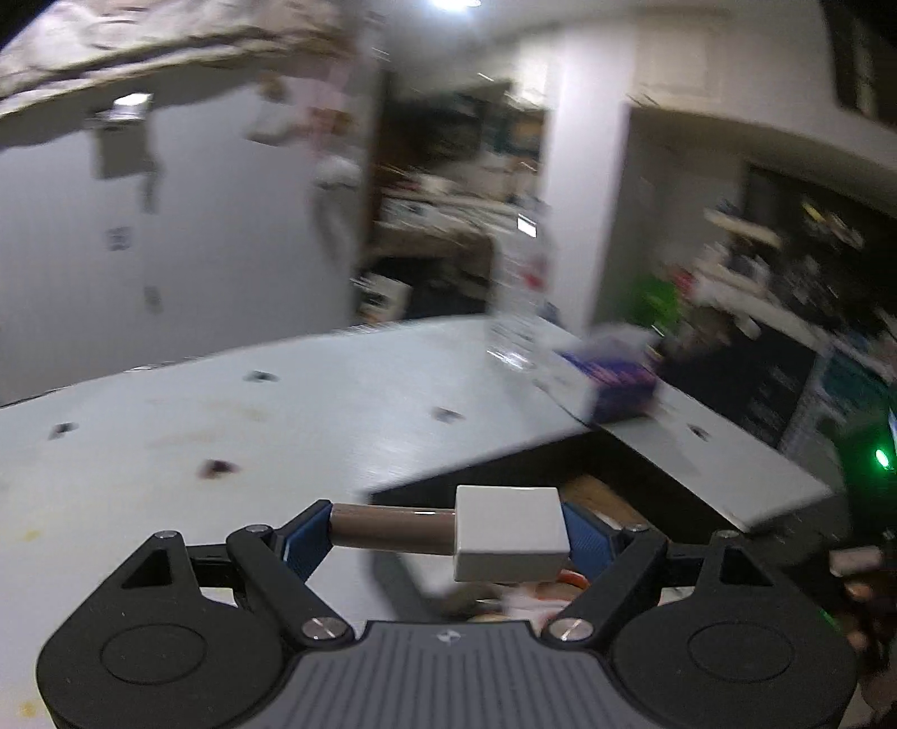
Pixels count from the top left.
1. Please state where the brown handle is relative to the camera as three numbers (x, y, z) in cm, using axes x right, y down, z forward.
(-1.7, 3.7, 12.7)
